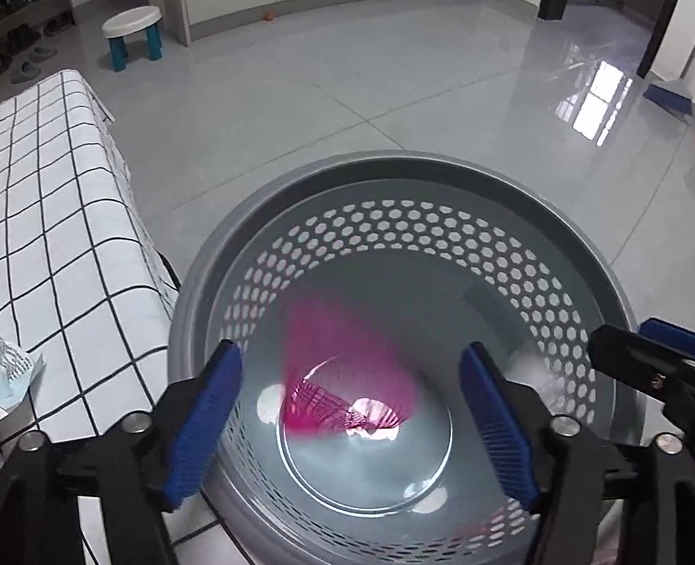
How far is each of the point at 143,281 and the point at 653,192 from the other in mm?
1401

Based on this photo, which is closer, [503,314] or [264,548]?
[264,548]

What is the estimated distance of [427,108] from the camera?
43.04 inches

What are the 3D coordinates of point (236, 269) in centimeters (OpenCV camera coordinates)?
(-6.3, -0.7, 21.5)

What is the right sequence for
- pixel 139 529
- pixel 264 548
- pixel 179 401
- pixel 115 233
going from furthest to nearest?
pixel 115 233
pixel 264 548
pixel 179 401
pixel 139 529

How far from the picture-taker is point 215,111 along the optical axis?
3.439ft

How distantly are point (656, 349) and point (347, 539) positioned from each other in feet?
0.587

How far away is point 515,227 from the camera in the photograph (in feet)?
0.851

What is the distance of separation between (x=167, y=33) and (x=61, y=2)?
125.8 centimetres

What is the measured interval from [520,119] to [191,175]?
1026mm

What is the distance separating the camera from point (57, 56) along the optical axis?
1.383 meters

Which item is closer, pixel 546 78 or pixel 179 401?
pixel 179 401

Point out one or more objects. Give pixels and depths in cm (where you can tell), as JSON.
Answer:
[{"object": "checked table", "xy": [3, 216]}, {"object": "perforated basket", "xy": [402, 203], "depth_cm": 27.8}]

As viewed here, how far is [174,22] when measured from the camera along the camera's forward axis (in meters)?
1.294

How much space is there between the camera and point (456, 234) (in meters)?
0.291

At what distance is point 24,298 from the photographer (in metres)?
0.200

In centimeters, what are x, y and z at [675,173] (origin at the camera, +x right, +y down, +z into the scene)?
(127.6, -38.7, 106.5)

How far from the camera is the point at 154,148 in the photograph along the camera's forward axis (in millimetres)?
956
